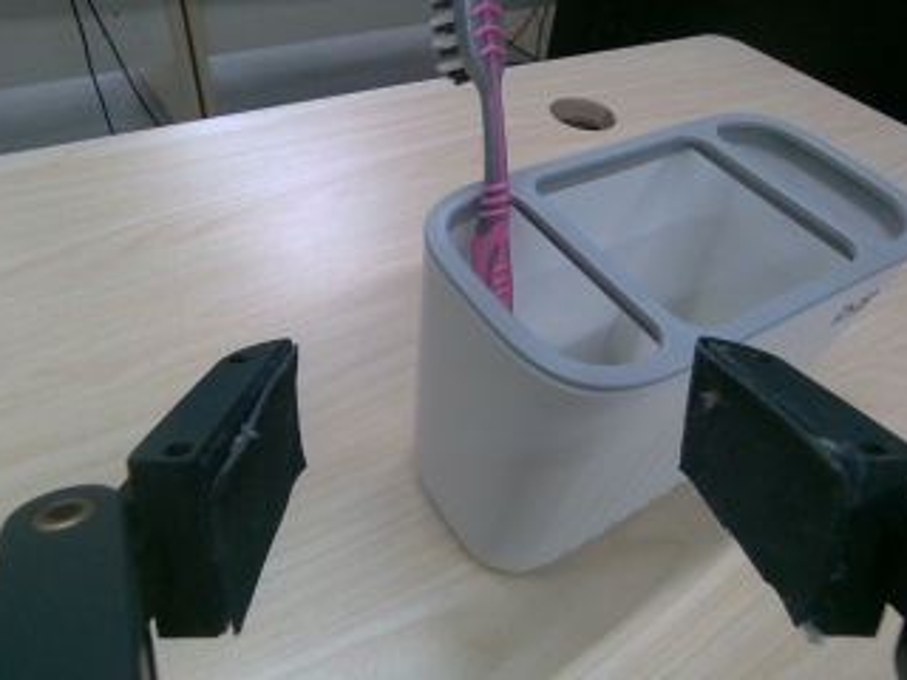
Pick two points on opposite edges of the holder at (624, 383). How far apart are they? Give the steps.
Real span ≈ 17.8 cm
Edges: (417, 472), (794, 128)
Span in the image = √((794 - 417)² + (472 - 128)²) = 510 px
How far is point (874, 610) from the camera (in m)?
0.070
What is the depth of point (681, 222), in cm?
23.6
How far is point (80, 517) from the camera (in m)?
0.064
